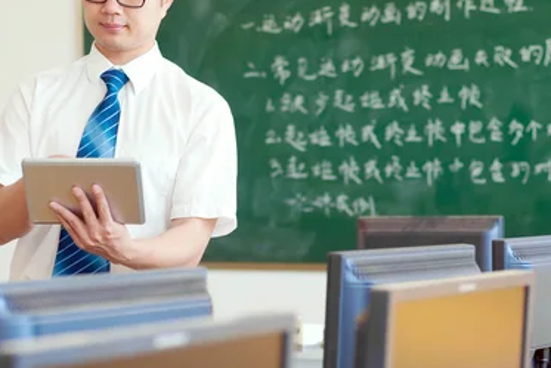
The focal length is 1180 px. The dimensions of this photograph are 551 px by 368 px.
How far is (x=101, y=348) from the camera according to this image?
908 millimetres

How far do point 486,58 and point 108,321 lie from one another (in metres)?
3.06

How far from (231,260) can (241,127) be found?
510 mm

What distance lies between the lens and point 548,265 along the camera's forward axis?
92.5 inches

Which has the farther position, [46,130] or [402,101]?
[402,101]

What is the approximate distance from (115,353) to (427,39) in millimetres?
3428

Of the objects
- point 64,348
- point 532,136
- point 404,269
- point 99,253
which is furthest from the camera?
point 532,136

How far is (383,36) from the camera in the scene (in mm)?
4275

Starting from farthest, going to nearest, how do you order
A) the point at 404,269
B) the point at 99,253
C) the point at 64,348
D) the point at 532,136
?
the point at 532,136
the point at 99,253
the point at 404,269
the point at 64,348

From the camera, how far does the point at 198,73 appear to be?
451 cm

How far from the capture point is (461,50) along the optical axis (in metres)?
4.18

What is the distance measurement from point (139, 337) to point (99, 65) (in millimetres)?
1494

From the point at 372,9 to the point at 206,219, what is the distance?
7.12 ft

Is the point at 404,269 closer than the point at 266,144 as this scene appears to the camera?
Yes

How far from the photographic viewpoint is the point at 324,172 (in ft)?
14.3

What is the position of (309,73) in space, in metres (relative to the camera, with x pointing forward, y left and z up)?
(4.37, -0.13, 0.41)

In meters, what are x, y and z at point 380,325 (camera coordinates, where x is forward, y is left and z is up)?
(1.34, -0.12, -0.16)

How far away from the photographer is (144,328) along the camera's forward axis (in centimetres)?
98

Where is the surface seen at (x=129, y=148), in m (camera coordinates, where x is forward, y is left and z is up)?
(2.34, 0.29, 0.07)

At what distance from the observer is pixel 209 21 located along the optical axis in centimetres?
449

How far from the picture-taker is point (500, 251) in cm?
223

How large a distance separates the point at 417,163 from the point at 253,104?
67 cm
